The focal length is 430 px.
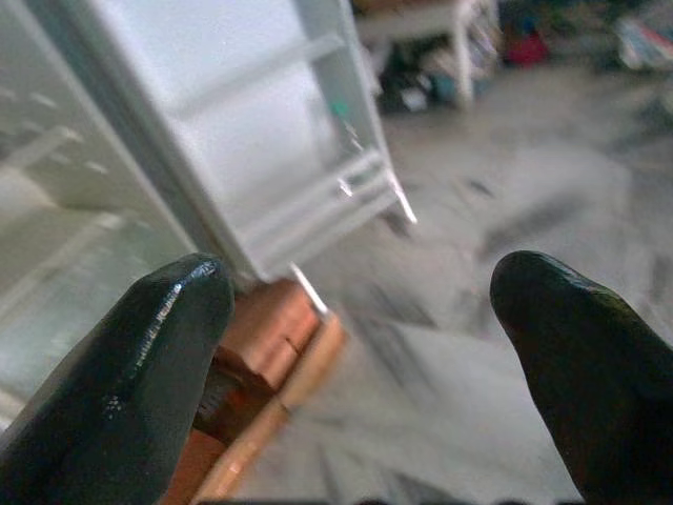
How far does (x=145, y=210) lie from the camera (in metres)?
0.741

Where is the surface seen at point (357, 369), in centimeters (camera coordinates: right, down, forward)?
(3.7, 25.9, 94.0)

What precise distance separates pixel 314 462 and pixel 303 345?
234 mm

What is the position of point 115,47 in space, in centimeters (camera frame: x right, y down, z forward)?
(-30.0, -27.2, 56.9)

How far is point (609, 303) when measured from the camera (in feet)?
0.237

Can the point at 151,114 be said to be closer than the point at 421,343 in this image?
Yes

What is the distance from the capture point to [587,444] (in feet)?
0.227

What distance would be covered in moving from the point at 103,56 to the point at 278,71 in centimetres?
25.9

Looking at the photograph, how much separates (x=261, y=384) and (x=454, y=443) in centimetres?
39.3

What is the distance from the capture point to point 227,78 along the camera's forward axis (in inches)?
27.37

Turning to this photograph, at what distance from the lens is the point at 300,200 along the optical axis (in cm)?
80.8

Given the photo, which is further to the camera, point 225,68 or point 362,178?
point 362,178

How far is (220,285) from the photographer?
9.4 centimetres

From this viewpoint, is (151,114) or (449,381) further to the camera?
(449,381)

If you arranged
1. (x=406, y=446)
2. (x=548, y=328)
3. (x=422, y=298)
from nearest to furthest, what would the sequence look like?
(x=548, y=328) < (x=406, y=446) < (x=422, y=298)

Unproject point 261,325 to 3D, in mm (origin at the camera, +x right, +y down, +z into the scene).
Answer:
(-158, 148, 857)

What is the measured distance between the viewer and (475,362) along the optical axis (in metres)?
0.871

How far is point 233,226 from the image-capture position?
738mm

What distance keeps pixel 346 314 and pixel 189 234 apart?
17.66 inches

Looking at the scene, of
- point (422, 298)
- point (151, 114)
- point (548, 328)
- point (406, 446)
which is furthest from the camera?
point (422, 298)

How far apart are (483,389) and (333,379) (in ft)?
1.021

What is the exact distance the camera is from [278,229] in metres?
0.795
